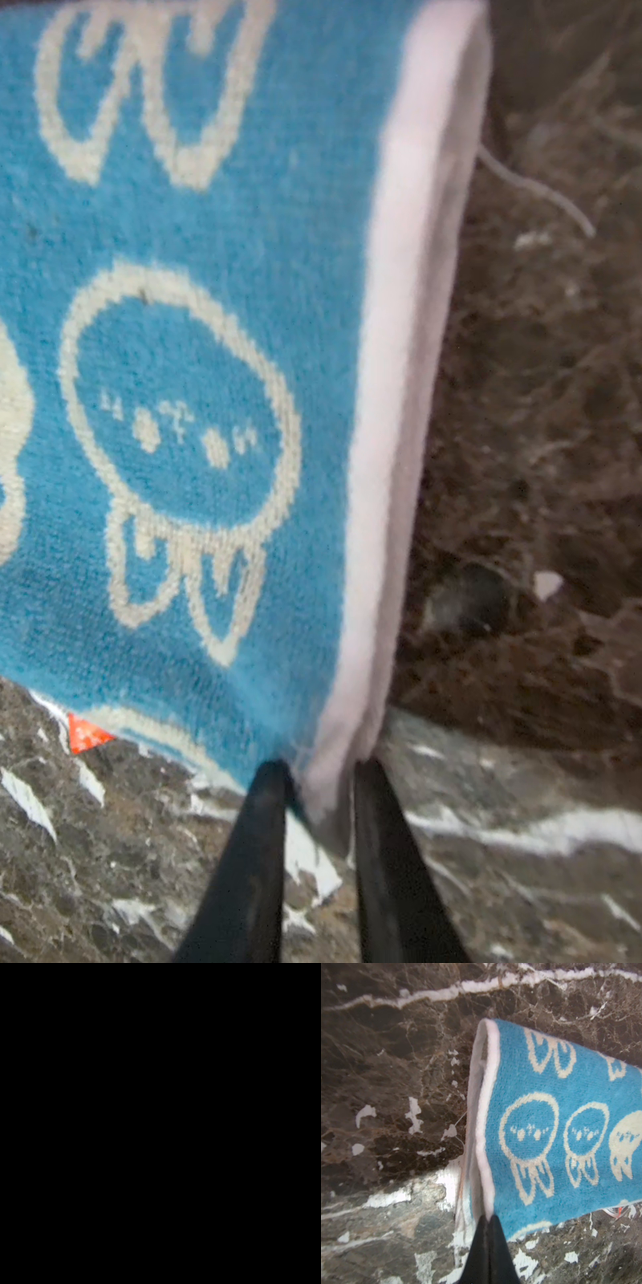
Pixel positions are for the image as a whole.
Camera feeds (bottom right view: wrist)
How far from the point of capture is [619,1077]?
0.431 ft

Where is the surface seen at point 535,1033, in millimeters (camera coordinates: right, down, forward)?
(31, -48, 103)

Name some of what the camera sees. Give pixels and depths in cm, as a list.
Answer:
- blue towel [570, 1135]: 13.5 cm

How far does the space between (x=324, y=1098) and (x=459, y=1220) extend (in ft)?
0.36

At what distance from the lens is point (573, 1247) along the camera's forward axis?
19.9 centimetres

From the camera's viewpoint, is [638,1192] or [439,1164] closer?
[439,1164]

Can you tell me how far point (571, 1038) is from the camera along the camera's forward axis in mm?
138

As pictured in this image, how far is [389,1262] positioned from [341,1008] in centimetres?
14.2

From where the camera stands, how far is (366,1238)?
113mm

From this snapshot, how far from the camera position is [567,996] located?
129mm

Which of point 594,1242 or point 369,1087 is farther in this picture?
point 594,1242

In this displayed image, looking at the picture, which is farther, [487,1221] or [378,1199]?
[378,1199]

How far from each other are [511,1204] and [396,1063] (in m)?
0.10

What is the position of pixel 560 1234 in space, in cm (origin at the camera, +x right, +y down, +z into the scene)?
(8.2, 10.8, 18.4)

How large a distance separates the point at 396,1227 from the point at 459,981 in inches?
5.72

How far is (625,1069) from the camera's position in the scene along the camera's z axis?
136 millimetres

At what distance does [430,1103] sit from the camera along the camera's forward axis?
11.0 centimetres

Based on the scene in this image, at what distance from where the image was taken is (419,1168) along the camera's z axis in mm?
116
